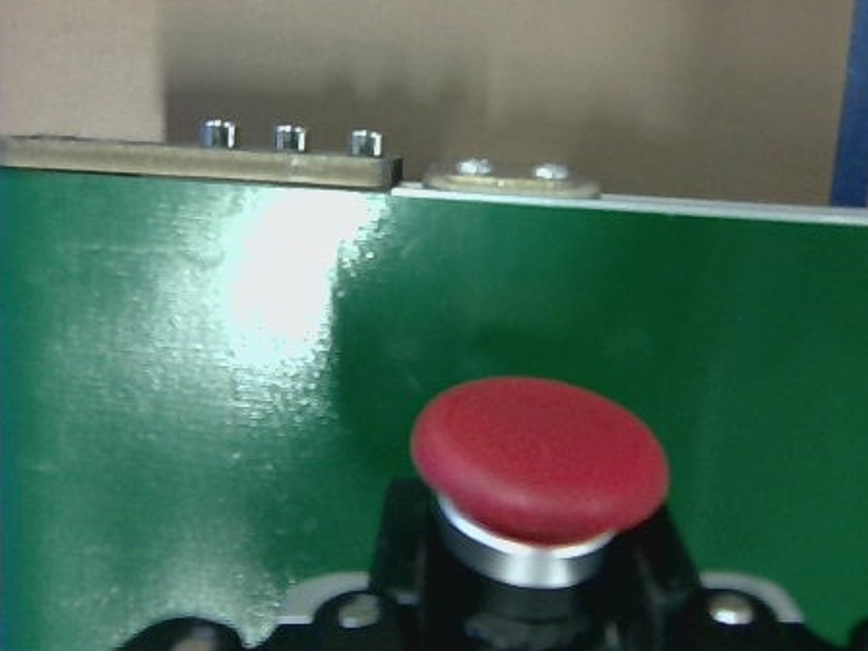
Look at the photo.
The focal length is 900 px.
[INFO] claw tip to the red mushroom-capped push button distance: 43 mm
